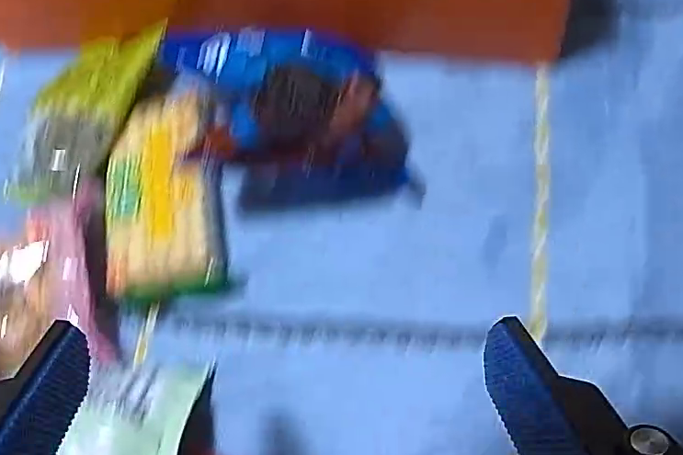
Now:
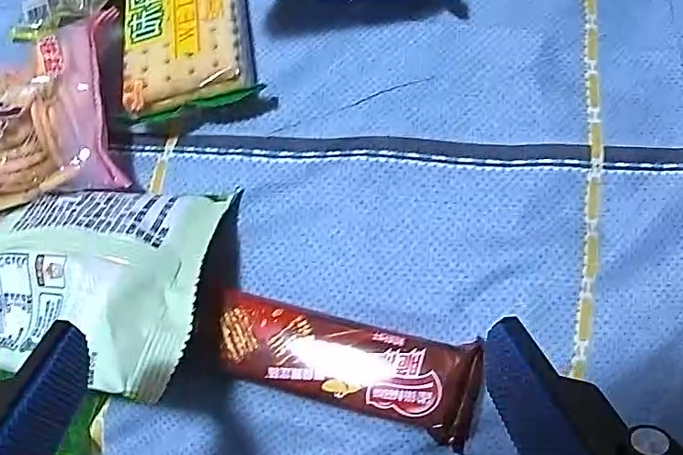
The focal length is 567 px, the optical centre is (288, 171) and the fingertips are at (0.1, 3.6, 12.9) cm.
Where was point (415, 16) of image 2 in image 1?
[377, 193]
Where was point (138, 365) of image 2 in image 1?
out of view
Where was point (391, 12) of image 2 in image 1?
[353, 192]
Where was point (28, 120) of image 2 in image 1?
[22, 291]
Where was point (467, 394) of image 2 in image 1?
out of view
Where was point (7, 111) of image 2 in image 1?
[3, 281]
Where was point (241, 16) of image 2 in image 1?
[212, 201]
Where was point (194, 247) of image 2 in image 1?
[173, 422]
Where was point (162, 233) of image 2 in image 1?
[145, 408]
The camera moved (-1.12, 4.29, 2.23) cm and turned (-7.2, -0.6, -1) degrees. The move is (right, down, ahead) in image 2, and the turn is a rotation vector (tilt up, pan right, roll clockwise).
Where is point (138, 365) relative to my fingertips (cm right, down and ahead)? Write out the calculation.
Match in image 1: out of view, so can't triangulate
Depth ≈ 14.9 cm
Right of the camera ≈ -4.2 cm
Down from the camera ≈ 5.5 cm
Offset = (right, down, depth) − fingertips = (-4.2, 5.5, 14.9) − (0.1, 3.6, 12.9) = (-4.3, 1.9, 2.0) cm
Is that point where the fingertips would close? no
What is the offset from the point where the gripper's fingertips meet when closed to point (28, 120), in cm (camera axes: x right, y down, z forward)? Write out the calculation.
Match in image 1: (22, 291)
Lens distortion: too large to triangulate
Depth ≈ 20.5 cm
Right of the camera ≈ -10.2 cm
Down from the camera ≈ -2.0 cm
Offset = (right, down, depth) − fingertips = (-10.2, -2.0, 20.5) − (0.1, 3.6, 12.9) = (-10.3, -5.6, 7.6) cm
Is that point where the fingertips would close? no
